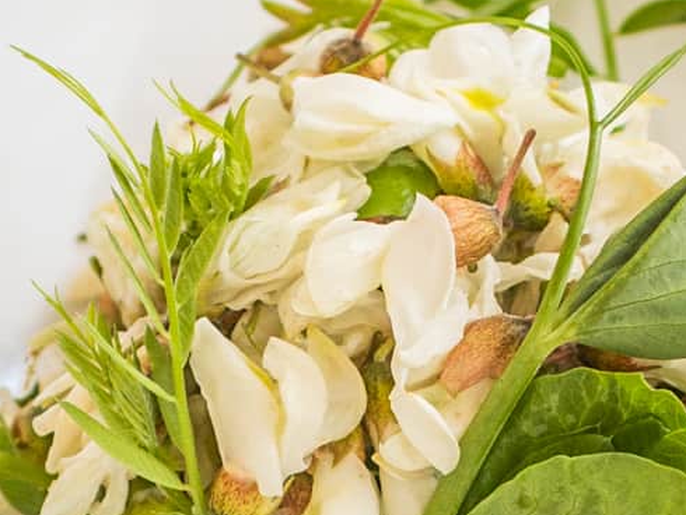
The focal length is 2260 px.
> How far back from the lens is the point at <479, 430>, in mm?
197
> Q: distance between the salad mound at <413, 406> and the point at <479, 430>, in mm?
6
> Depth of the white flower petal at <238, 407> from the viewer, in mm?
198
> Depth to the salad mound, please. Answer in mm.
196
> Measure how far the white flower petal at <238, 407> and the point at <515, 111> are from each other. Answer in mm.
41
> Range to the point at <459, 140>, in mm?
211
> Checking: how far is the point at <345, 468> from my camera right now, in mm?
202
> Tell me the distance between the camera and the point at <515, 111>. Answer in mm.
216
